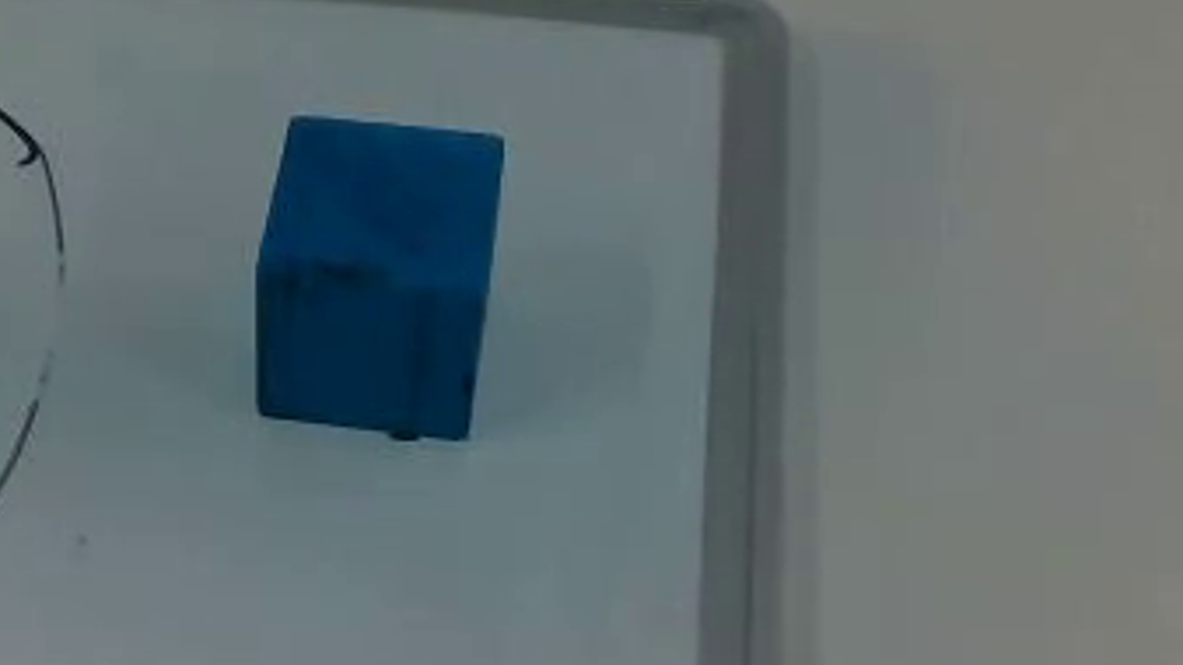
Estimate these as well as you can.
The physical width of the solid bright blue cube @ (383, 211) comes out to 5 cm.
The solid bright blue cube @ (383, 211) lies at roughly 46 cm from the camera.
